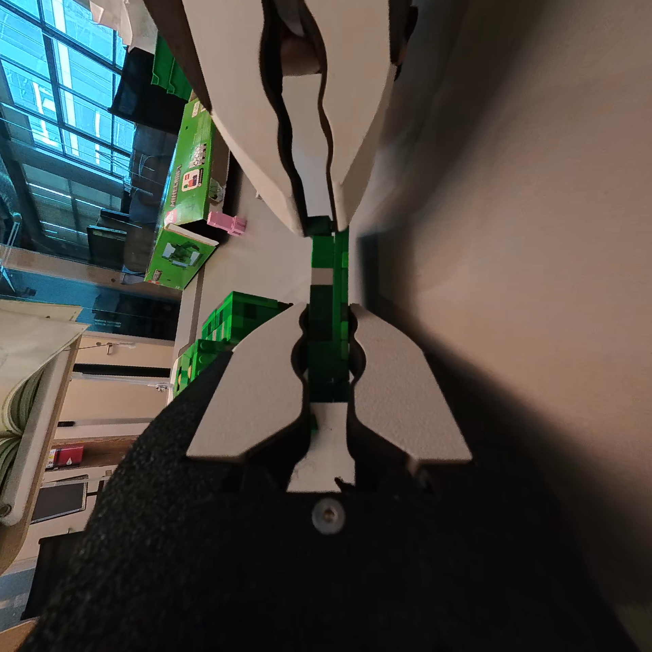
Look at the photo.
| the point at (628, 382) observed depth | 2.6 in |
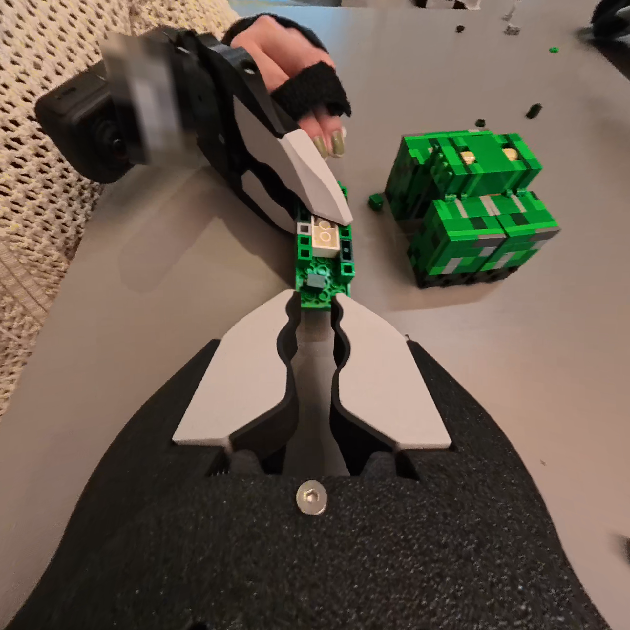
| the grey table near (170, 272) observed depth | 7.4 in |
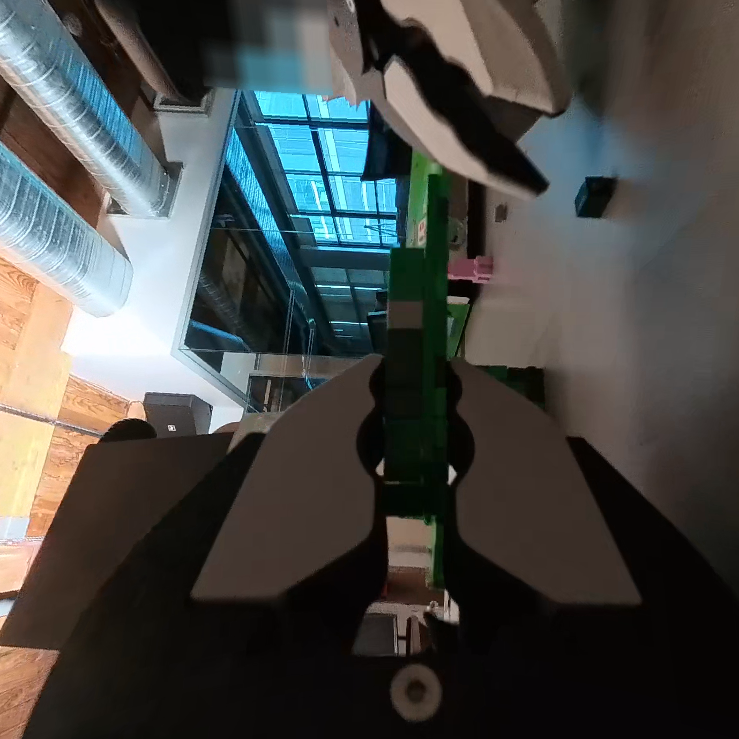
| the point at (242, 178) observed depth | 185.7 in |
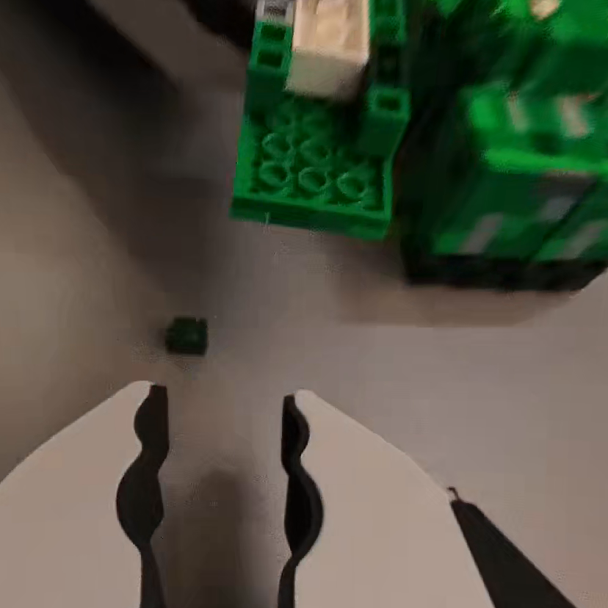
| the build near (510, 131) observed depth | 7.4 in |
